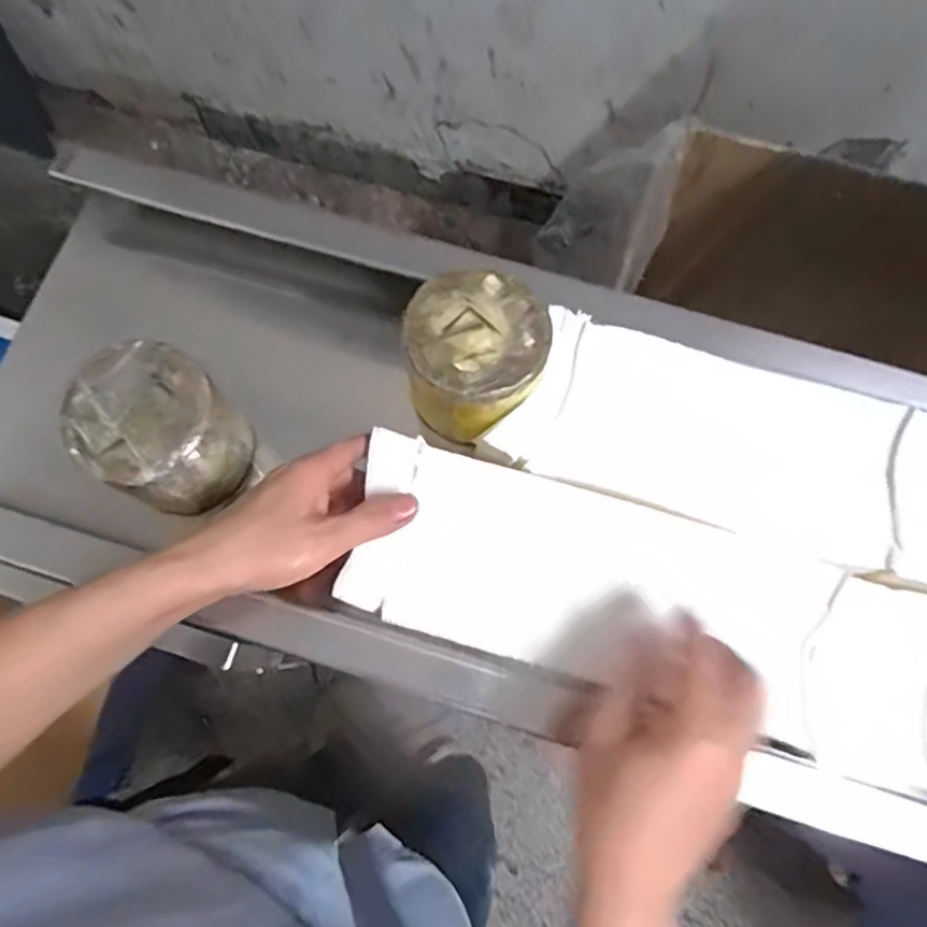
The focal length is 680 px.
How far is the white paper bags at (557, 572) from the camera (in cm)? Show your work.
Opposite edges: (365, 481), (820, 624)
True size ≈ 29.7 cm
Size in the image = √((820 - 365)² + (624 - 481)²) = 477 px
Depth = focal length × true size / size in the image = 680 × 29.7 / 477 = 42.3 cm
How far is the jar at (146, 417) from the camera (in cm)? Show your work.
Opposite edges: (76, 372), (244, 484)
True size ≈ 13.6 cm
Size in the image = √((244 - 76)² + (484 - 372)²) = 202 px
Depth = focal length × true size / size in the image = 680 × 13.6 / 202 = 45.8 cm
